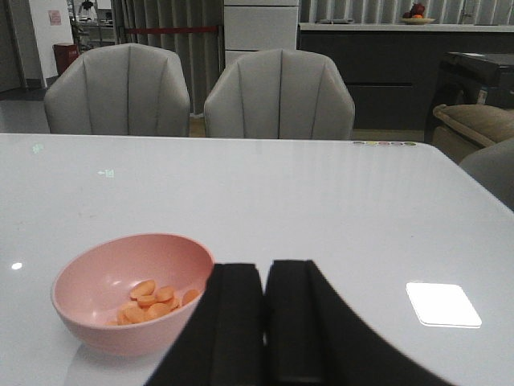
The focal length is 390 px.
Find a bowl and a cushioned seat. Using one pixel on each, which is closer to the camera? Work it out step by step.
Bowl: at (91, 287), depth ≈ 37.4 cm
Cushioned seat: at (122, 88), depth ≈ 129.7 cm
Compare the depths: 37.4 < 129.7
Closer: bowl
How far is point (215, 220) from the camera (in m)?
0.554
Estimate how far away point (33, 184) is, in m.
0.675
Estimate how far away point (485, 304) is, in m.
0.398
